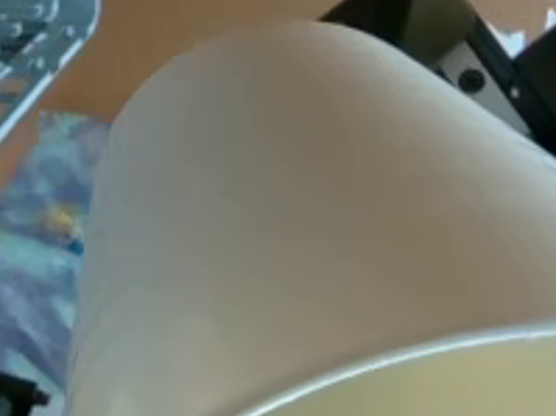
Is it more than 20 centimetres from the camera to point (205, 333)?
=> no
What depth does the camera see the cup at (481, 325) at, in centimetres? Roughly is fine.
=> 7 centimetres
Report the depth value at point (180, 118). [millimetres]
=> 121 millimetres
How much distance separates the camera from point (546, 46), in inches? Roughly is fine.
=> 9 inches
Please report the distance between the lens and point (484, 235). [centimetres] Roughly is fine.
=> 8 centimetres
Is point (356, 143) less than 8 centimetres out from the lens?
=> no
